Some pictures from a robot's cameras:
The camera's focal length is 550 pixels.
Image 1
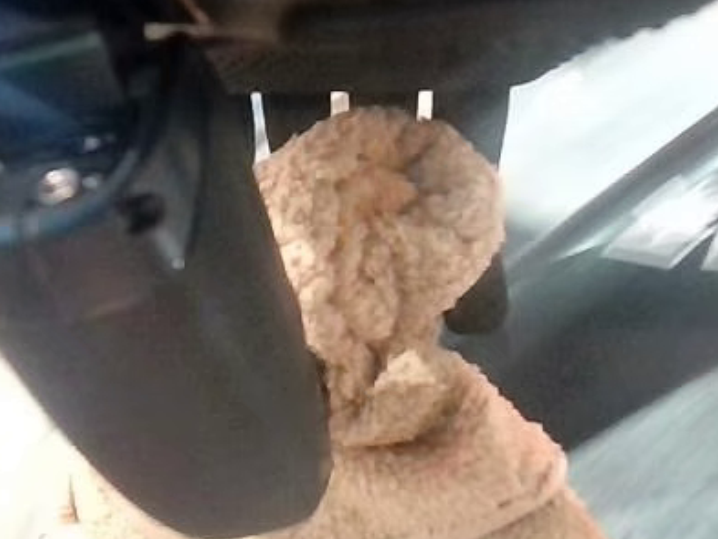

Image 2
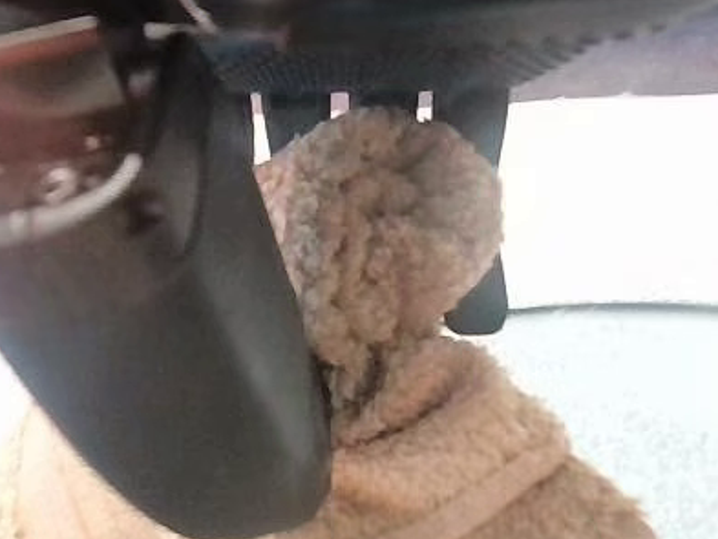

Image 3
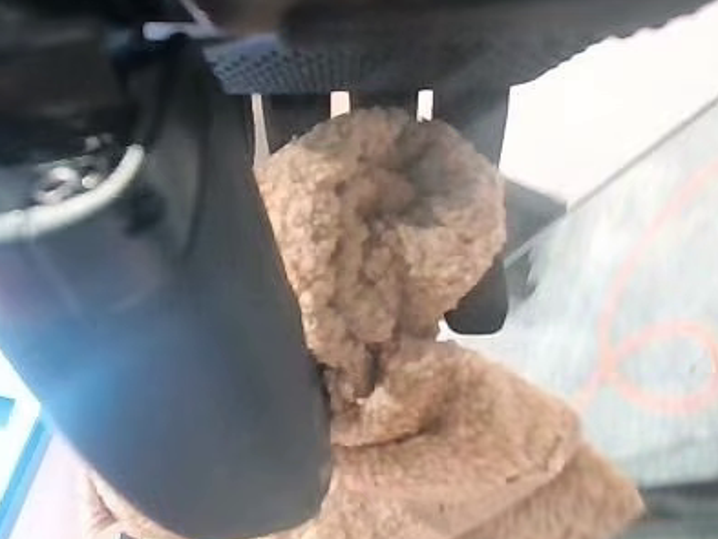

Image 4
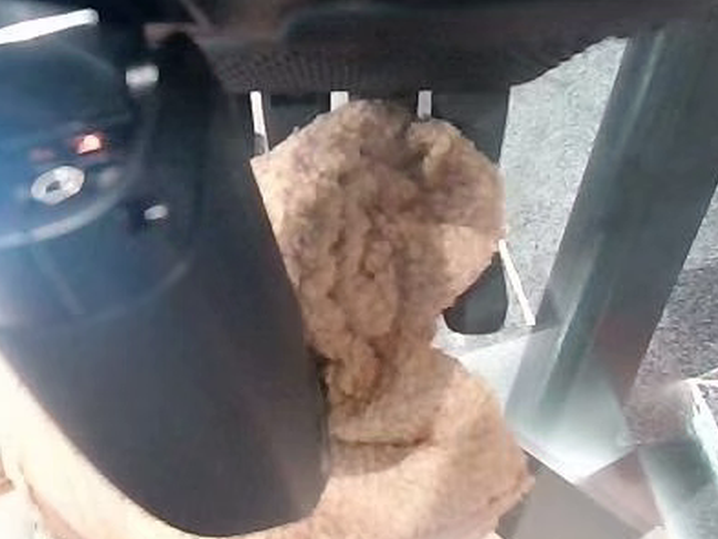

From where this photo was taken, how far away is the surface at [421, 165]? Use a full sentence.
The estimated depth of the surface at [421, 165] from the camera is 9.7 cm.
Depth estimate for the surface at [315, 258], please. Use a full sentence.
The range from the camera to the surface at [315, 258] is 9.0 cm.
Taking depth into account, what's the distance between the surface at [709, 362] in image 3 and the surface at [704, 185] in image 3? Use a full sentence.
The Euclidean distance from the surface at [709, 362] in image 3 to the surface at [704, 185] in image 3 measures 10.1 cm.
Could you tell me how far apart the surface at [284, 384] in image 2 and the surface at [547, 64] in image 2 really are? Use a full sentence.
The 3D distance between the surface at [284, 384] in image 2 and the surface at [547, 64] in image 2 comes to 5.5 cm.
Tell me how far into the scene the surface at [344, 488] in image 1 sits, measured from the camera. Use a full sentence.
The surface at [344, 488] in image 1 is at a depth of 9.2 cm.
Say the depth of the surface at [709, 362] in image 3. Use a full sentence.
Looking through the camera, the surface at [709, 362] in image 3 is about 29.4 cm away.
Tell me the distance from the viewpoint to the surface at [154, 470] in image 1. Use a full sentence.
The photo places the surface at [154, 470] in image 1 at a depth of 7.1 cm.
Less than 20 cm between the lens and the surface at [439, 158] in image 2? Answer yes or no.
Yes.
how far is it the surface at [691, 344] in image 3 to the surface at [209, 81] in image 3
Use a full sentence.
A string stretched from the surface at [691, 344] in image 3 to the surface at [209, 81] in image 3 would measure 31.9 cm.
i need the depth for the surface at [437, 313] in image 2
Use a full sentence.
The z-distance from the camera to the surface at [437, 313] in image 2 is 9.3 cm.
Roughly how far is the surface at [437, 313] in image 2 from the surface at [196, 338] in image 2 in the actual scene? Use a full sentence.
The Euclidean distance from the surface at [437, 313] in image 2 to the surface at [196, 338] in image 2 measures 4.4 cm.
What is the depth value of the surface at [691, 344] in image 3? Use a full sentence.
The surface at [691, 344] in image 3 has a depth from the camera of 30.7 cm.
